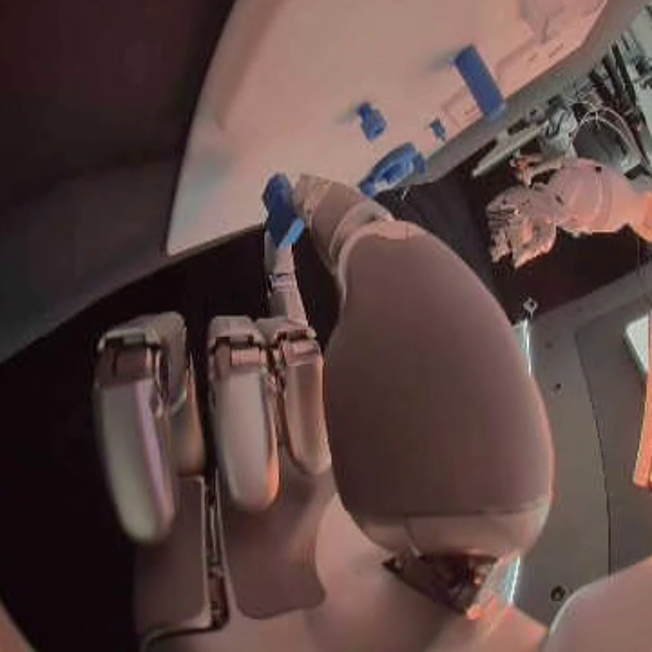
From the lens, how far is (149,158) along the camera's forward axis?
81 mm

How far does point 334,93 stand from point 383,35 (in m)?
0.03

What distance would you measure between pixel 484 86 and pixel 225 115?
13.4cm

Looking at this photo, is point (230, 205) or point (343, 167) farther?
point (343, 167)

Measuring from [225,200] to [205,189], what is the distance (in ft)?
0.08

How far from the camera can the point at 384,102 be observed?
115mm

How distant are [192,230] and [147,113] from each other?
94mm

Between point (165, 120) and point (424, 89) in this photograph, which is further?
point (424, 89)

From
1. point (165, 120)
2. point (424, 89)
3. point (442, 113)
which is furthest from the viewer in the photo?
point (442, 113)

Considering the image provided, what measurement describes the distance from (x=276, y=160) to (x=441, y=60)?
0.11 metres

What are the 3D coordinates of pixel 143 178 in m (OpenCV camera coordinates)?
(-0.087, -0.053, 0.088)

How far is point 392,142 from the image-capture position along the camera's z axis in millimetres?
213

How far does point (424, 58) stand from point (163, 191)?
0.15 m

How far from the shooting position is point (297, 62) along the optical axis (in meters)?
0.06

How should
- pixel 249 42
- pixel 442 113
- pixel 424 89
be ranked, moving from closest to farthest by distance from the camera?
1. pixel 249 42
2. pixel 424 89
3. pixel 442 113

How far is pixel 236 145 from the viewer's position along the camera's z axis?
104 millimetres

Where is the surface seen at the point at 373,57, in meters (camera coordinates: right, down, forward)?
(0.019, -0.088, 0.075)

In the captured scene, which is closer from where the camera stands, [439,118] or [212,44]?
[212,44]

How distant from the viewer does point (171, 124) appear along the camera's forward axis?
7.4 centimetres

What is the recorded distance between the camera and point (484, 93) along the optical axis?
0.09m

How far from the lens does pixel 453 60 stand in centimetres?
9.6

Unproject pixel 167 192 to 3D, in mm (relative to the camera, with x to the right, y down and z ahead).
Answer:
(-87, -55, 109)

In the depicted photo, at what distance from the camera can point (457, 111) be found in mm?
193
